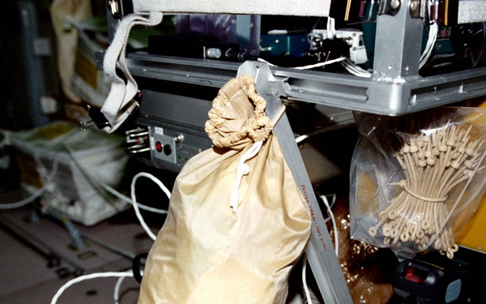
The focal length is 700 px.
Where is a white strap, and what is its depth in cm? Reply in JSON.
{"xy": [118, 83], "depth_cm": 132.6}
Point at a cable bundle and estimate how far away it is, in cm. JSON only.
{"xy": [428, 188], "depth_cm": 115.4}
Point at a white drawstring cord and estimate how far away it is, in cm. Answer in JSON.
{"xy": [243, 172], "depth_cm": 106.7}
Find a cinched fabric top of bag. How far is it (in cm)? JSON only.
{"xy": [238, 115], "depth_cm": 109.6}
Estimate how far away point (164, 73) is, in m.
1.29
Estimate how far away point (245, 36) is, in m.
1.43
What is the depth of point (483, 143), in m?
1.14
